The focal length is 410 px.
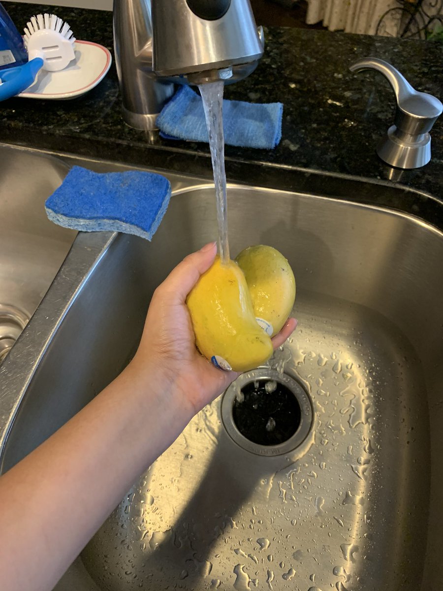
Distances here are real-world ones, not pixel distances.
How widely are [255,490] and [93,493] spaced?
317 mm

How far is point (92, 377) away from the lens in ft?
2.16

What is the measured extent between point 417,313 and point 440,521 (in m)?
0.31

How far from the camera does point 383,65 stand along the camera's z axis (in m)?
0.59

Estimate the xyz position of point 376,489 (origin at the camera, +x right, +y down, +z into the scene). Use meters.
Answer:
(0.24, 0.30, 0.64)

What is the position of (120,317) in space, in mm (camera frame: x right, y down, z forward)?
(-173, 38, 709)

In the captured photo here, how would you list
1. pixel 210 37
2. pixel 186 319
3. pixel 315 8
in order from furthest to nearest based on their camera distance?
1. pixel 315 8
2. pixel 186 319
3. pixel 210 37

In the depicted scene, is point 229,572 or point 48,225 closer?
point 229,572

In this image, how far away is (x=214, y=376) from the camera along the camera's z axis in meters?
0.60

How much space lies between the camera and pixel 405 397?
69cm

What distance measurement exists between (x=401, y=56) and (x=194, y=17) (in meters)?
0.63

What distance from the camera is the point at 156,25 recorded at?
15.9 inches

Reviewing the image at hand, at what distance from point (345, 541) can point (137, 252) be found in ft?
1.80

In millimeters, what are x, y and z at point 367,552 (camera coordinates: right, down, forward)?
(210, 370, 596)

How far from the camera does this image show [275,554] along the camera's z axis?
0.60m

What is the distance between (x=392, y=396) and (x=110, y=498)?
1.62 feet

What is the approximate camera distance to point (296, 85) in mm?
779

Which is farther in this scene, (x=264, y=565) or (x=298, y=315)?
(x=298, y=315)

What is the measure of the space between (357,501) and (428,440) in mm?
143

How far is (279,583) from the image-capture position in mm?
585

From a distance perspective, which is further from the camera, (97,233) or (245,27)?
(97,233)

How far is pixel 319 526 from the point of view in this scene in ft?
2.05

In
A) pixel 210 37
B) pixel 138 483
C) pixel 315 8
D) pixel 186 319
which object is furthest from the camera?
pixel 315 8
